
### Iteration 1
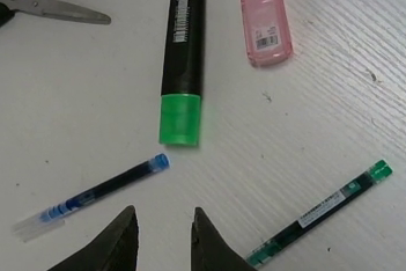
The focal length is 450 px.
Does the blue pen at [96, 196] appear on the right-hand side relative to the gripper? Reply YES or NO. NO.
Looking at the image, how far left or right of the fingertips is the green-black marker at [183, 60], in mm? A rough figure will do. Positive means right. 5
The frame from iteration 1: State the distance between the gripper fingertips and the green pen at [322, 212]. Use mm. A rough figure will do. 140

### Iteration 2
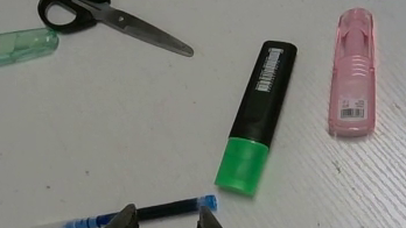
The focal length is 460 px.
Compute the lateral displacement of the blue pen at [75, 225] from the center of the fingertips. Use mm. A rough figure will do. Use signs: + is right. -73
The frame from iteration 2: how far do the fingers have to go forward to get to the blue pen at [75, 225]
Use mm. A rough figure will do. 90

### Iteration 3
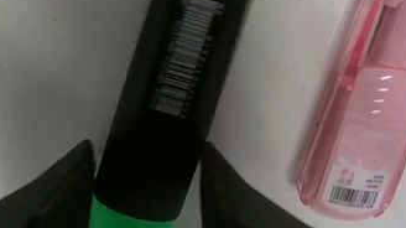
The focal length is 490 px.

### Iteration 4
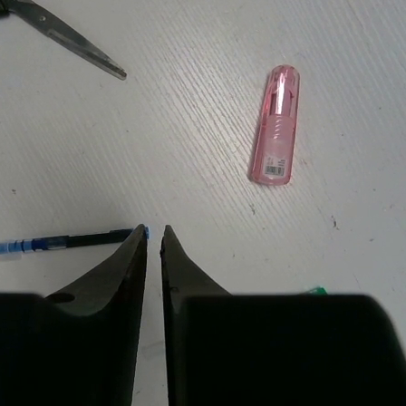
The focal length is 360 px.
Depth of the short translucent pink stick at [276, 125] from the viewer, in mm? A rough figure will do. 248
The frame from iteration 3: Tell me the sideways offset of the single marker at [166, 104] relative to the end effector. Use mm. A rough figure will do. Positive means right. 6
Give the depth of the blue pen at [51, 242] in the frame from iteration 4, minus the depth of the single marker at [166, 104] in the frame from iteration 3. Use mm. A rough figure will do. 129
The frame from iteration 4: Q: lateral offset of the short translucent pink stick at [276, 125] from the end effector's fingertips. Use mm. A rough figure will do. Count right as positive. 80
